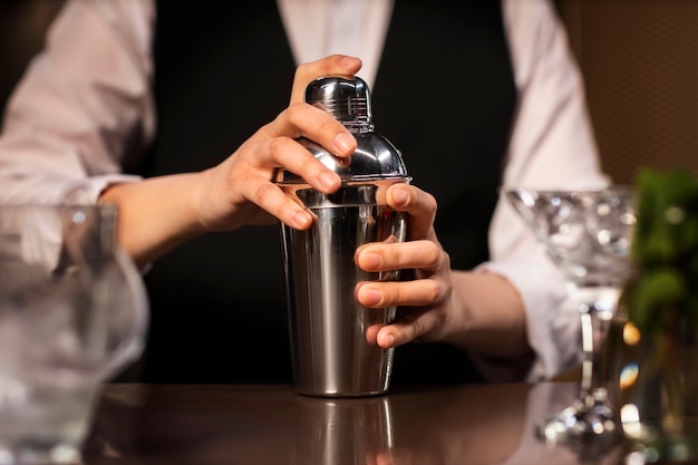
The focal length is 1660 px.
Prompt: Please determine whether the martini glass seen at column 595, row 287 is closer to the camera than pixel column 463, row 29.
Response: Yep.

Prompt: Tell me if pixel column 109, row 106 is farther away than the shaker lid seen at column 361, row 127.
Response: Yep.

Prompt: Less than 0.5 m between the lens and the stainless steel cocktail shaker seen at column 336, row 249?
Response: Nope.

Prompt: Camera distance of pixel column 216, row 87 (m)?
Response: 1.549 m.

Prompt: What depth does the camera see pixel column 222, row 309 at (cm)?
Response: 152.4 cm.

